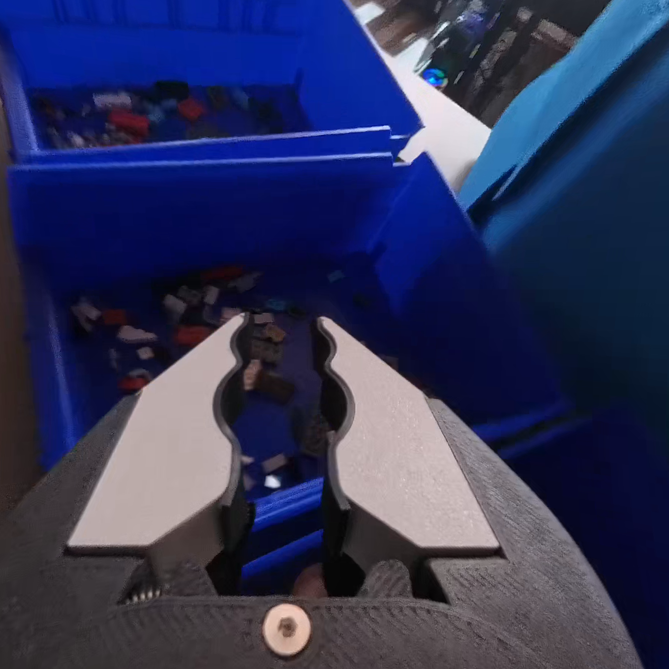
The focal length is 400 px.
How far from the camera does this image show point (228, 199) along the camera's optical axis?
270mm

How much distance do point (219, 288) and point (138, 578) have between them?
0.283 m

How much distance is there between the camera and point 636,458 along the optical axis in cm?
27.5

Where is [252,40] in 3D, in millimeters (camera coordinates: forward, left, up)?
(410, 87, 294)

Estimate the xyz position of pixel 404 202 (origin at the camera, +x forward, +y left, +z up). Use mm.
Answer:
(347, -54, 108)

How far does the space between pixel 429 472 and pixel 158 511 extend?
5.1 cm

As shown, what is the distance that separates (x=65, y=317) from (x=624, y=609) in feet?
1.443

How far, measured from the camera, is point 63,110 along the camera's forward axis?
1.120 ft

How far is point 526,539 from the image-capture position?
69 mm

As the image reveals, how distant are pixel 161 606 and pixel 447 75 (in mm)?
2478

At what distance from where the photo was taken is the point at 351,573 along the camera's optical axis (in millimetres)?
209

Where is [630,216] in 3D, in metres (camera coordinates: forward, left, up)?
(0.231, -0.151, 0.060)

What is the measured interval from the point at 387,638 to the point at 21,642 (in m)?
0.047

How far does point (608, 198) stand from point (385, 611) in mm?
246

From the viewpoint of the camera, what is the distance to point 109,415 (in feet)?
0.269

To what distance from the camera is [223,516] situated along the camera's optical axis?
0.066 metres

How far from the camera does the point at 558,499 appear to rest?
0.320 metres

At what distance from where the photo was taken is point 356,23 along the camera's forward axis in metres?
0.368
